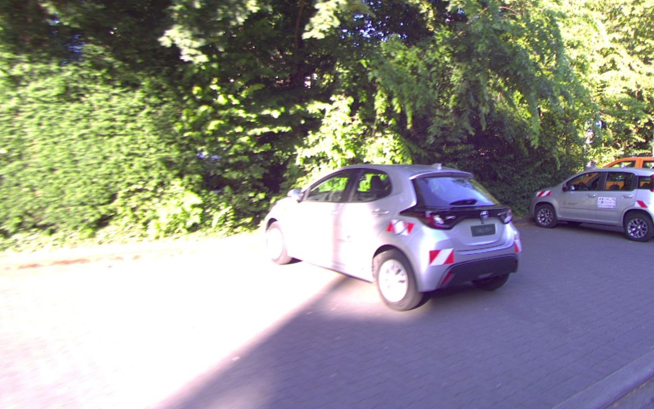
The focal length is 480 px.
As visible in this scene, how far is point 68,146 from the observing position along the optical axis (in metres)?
7.21

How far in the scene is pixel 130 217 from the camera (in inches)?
312

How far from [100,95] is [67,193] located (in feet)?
4.79

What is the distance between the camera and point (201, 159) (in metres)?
8.79

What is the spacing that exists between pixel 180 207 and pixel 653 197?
31.6 ft

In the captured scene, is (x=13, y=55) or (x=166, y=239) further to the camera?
(x=166, y=239)

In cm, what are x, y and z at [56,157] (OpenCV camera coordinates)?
(-380, -66, 713)

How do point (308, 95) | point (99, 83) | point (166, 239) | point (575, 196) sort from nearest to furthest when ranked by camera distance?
point (99, 83)
point (166, 239)
point (308, 95)
point (575, 196)

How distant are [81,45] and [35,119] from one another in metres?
1.20

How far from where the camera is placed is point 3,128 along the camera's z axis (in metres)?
6.80

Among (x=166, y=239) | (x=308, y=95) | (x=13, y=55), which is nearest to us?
(x=13, y=55)

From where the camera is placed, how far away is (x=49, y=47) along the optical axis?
22.9 ft

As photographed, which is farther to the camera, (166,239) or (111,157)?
(166,239)

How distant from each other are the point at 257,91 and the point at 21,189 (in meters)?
3.98

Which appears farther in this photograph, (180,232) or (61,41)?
(180,232)

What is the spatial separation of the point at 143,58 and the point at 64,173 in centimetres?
208

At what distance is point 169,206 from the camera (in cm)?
805

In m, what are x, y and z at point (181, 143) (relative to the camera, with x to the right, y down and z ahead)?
(-2.41, -0.99, 8.27)

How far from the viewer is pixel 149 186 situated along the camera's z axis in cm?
793

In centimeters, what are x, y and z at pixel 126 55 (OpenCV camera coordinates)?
(-307, -222, 760)

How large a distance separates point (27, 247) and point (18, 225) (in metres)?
0.33

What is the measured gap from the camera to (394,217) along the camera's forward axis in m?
5.11

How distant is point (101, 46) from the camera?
729 cm
